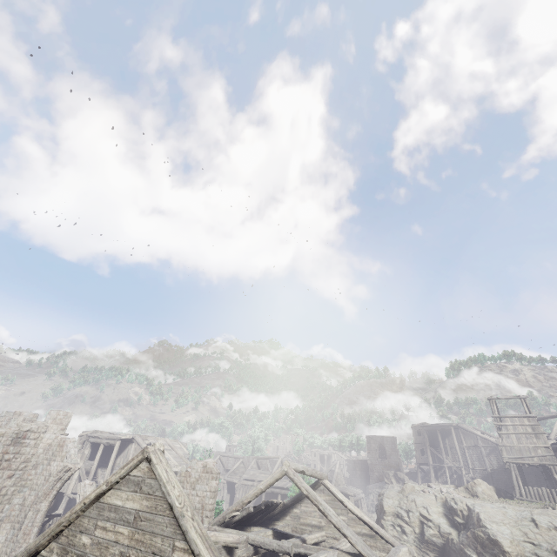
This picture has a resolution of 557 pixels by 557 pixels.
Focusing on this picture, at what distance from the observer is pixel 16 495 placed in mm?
19609

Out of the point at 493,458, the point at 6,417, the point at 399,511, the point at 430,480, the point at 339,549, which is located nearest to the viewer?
the point at 339,549

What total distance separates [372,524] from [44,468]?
2305cm

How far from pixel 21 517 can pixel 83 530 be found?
18.8m

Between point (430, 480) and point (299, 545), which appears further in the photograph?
point (430, 480)

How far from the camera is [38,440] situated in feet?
69.8

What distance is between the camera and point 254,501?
128 feet

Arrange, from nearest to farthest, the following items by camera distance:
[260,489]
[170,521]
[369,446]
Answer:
[170,521] → [260,489] → [369,446]

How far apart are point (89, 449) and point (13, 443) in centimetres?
1417

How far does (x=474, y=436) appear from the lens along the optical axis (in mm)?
42969

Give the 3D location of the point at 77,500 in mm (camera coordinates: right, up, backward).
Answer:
(-13247, -14684, -18391)

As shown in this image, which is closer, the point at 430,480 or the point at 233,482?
the point at 233,482

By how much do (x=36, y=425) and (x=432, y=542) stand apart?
31.2 meters

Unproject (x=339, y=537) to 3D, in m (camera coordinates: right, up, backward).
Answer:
(3.47, -14.65, -15.76)

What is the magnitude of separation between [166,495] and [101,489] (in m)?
2.58

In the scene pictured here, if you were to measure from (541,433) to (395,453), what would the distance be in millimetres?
38468

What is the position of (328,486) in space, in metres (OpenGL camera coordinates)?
(3.14, -13.02, -17.47)

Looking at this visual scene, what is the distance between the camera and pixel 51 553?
8008 mm

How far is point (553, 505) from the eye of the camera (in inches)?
798

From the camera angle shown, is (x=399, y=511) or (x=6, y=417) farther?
(x=6, y=417)

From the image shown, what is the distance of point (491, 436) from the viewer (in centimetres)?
4488

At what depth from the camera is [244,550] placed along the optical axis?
517 inches

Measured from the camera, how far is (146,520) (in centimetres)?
716
